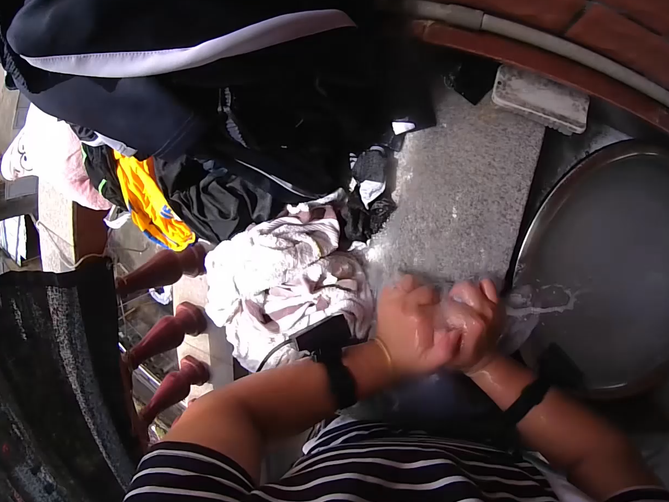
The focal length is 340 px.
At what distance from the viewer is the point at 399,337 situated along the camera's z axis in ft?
1.245

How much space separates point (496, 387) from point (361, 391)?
0.552ft

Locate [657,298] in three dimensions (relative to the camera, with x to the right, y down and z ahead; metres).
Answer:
(0.546, 0.093, 0.375)

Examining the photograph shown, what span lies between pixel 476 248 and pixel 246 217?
30.2 cm

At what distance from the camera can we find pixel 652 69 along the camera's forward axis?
0.207 m

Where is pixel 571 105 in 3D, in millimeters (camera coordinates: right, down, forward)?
(308, -199, 336)

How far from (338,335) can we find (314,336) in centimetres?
2.7

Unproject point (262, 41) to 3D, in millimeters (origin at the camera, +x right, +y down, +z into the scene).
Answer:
(-57, -140, 196)

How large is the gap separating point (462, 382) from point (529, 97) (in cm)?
39.2

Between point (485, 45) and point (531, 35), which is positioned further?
point (485, 45)

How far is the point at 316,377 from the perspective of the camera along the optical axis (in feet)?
1.141

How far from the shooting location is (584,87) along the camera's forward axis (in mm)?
279

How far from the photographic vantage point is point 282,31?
0.653ft

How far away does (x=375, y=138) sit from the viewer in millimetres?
435

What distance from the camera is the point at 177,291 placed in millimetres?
1171

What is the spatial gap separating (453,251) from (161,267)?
85.7 cm

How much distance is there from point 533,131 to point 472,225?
16.3 centimetres

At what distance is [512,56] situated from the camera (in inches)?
11.70

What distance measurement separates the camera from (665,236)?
35.5 cm
